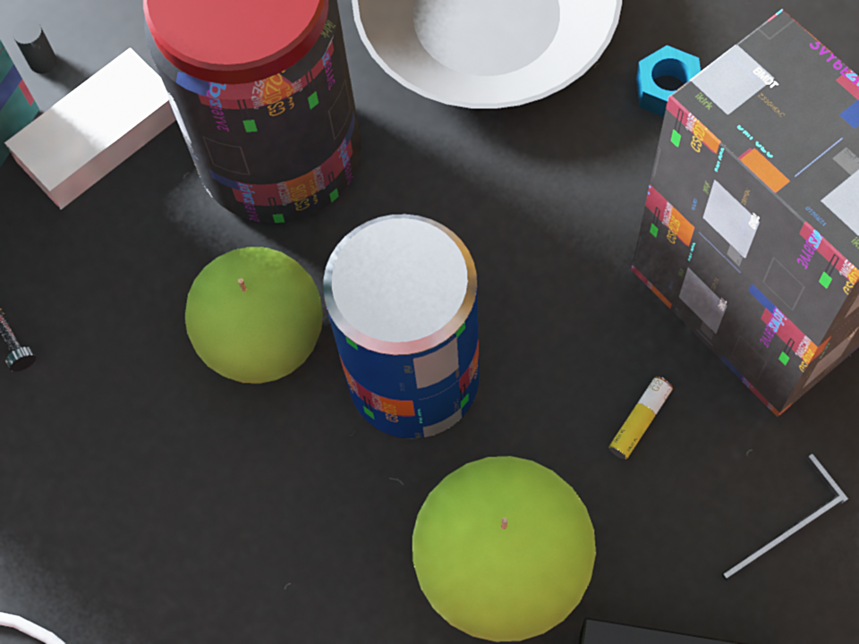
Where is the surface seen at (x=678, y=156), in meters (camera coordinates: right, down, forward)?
(0.107, -0.071, 0.599)

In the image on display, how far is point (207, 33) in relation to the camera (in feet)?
2.028

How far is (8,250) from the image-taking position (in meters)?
0.747

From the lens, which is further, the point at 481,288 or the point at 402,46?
the point at 402,46

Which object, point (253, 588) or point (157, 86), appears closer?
point (253, 588)

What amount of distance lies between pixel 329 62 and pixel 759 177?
20.8cm

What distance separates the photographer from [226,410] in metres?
0.707

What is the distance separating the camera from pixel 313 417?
2.308ft

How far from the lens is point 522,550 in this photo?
0.597 metres

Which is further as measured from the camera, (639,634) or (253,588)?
(253,588)

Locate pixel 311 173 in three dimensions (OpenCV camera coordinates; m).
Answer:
(-0.059, -0.075, 0.705)

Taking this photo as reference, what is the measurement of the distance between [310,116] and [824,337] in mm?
256

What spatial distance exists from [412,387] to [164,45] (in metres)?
0.187

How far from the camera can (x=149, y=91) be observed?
2.484 ft

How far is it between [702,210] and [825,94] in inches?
2.95

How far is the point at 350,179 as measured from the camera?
2.448 ft

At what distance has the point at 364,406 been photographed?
674mm
